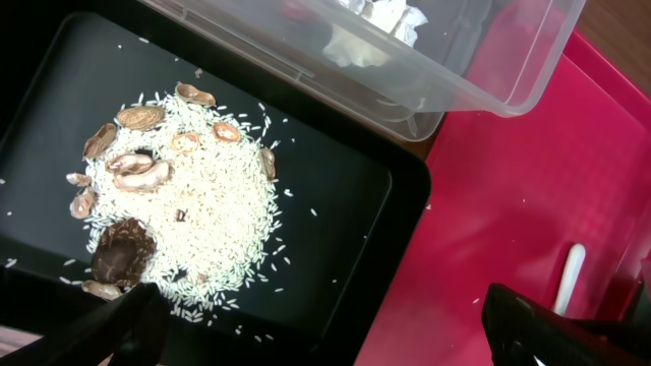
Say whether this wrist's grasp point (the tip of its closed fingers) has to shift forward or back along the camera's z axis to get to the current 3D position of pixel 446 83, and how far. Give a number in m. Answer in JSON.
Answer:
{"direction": "forward", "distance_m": 0.070}

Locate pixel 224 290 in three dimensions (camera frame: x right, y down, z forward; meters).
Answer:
(-0.074, 0.077, 0.240)

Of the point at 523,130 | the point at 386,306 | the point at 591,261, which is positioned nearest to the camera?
the point at 386,306

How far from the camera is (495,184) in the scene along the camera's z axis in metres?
0.30

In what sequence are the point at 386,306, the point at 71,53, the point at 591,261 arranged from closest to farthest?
1. the point at 71,53
2. the point at 386,306
3. the point at 591,261

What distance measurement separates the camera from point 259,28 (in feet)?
0.73

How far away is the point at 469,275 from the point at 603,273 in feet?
0.59

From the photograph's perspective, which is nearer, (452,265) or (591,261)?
(452,265)

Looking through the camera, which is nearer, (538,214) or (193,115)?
(193,115)

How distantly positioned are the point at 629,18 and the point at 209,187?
17.42 inches

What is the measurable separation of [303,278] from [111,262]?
129 millimetres

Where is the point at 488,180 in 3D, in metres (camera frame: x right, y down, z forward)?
(0.147, -0.003, 0.298)

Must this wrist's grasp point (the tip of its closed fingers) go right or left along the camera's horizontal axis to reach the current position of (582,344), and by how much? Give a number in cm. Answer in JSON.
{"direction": "right", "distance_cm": 4.8}

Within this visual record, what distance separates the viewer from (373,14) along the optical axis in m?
0.21

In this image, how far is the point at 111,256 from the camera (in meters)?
0.20

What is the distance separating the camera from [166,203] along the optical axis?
0.22m

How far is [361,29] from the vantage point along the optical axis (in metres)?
0.15

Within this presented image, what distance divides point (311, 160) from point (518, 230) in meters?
0.21

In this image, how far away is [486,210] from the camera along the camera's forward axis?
30.1cm

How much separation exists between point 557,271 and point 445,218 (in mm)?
154

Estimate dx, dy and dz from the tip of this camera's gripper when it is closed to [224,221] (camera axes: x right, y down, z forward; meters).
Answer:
(-0.071, -0.008, 0.137)

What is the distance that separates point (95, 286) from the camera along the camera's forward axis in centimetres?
21.3

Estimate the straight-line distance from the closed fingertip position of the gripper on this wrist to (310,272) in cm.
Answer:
16.6

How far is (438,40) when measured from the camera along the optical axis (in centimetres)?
26.8

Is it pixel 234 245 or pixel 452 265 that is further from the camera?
pixel 452 265

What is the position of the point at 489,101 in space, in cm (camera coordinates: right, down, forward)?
(8.4, -4.3, 16.9)
